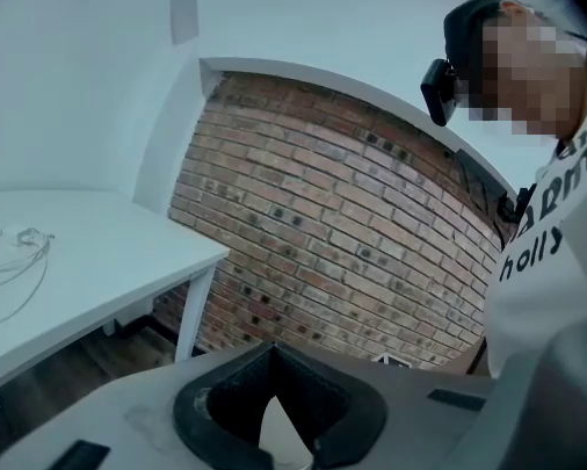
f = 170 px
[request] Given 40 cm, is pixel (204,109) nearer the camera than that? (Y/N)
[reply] N.
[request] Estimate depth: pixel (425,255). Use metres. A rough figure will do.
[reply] Roughly 0.64 m.
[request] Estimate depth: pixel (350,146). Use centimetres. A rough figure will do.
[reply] Roughly 64 cm.
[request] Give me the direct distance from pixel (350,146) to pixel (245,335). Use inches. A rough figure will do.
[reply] Roughly 37 in.
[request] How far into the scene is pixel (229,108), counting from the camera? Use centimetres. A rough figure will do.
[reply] Roughly 66 cm.
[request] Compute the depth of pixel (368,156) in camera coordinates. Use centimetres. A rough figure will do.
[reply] Roughly 64 cm.
